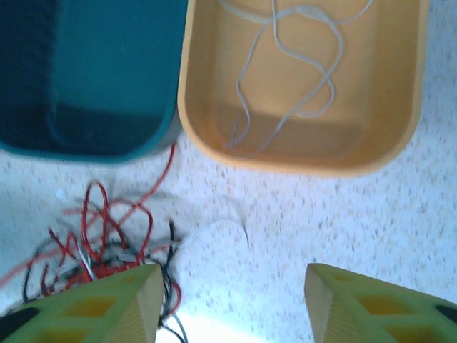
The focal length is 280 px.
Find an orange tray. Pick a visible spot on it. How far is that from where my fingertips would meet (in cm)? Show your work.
Where the fingertips would meet: at (233, 278), depth: about 9.3 cm
Orange tray: at (400, 107), depth: about 19.3 cm
Ahead = object depth - fingertip depth = 19.3 - 9.3 = 10.0 cm
Right of the fingertips: about 11.8 cm
Down from the fingertips: about -8.1 cm
Straight-line distance = sqrt(ahead^2 + right^2 + down^2) = sqrt(10.0^2 + 11.8^2 + (-8.1)^2) = 17.5 cm
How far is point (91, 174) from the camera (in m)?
0.274
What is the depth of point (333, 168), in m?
0.186
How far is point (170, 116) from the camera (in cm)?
19.9
